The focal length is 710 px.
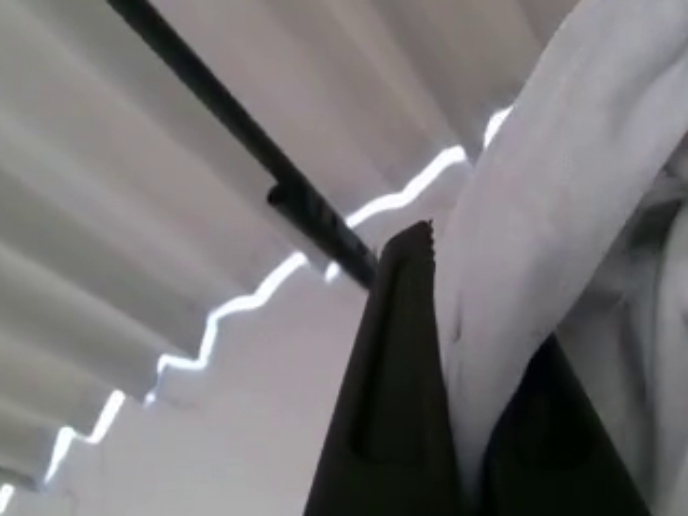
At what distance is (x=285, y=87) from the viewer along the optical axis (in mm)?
1355

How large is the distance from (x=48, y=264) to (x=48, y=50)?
0.450 metres

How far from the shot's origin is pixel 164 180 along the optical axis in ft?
4.589

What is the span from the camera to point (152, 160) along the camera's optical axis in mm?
1360

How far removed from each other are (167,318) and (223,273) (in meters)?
0.166

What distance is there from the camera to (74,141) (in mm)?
1282

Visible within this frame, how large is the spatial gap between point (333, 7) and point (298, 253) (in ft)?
1.830

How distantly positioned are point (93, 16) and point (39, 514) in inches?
45.18

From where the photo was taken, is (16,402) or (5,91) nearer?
(5,91)

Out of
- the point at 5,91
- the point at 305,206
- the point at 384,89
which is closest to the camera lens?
the point at 305,206

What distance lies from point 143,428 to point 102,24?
2.969 feet

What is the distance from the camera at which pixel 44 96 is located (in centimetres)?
121.0

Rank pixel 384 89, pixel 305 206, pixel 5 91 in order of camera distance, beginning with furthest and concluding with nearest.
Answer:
pixel 384 89 → pixel 5 91 → pixel 305 206

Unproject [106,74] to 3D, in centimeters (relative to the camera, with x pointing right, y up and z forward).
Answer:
(-40.2, 31.2, 121.4)

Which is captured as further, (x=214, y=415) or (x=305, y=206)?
(x=214, y=415)

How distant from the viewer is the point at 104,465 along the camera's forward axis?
1627 mm

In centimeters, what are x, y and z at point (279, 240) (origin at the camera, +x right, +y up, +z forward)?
(-14.2, 3.8, 158.4)

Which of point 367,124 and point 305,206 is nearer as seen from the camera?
point 305,206

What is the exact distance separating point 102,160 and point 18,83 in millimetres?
204

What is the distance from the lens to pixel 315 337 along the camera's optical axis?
1.507 meters

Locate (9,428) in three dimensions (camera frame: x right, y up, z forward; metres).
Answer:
(-0.762, -0.391, 1.629)

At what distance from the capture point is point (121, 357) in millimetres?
1639

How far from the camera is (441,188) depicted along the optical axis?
1541 mm
